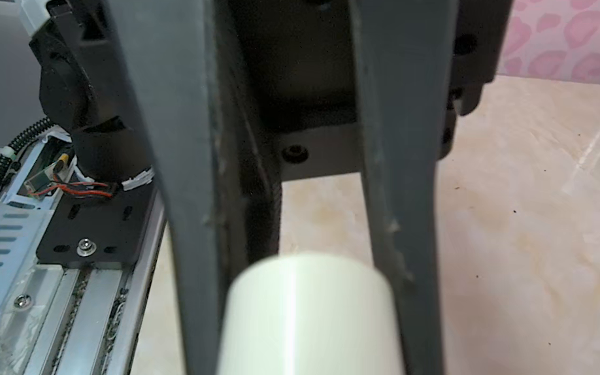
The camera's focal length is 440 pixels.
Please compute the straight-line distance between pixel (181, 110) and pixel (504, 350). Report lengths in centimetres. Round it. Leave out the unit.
34
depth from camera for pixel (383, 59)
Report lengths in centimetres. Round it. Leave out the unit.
7
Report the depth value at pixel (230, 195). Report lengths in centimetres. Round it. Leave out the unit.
7
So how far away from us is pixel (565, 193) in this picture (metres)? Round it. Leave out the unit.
0.46
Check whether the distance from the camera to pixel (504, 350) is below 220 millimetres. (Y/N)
N
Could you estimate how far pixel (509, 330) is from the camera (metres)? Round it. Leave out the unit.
0.34
